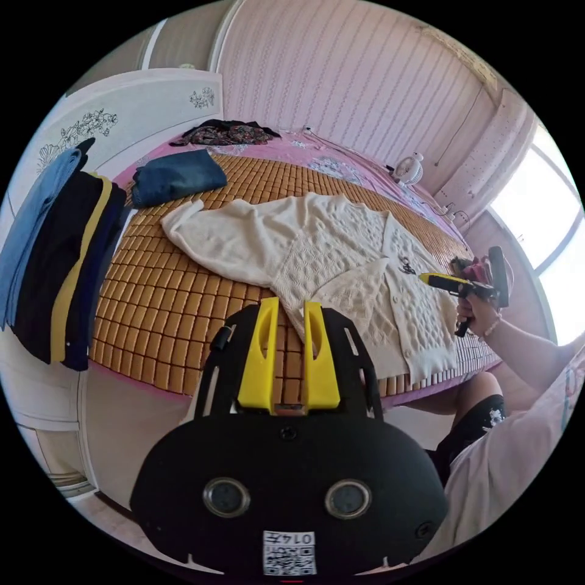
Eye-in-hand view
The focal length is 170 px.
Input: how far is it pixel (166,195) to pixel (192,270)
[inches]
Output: 12.7 in.
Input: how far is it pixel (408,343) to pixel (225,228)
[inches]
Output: 20.8 in.
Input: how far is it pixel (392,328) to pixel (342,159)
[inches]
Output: 53.2 in.
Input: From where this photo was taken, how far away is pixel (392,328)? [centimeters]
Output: 36.2 cm.
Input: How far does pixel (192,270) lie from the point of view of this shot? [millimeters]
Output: 323 mm.
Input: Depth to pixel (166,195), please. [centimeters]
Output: 38.7 cm.
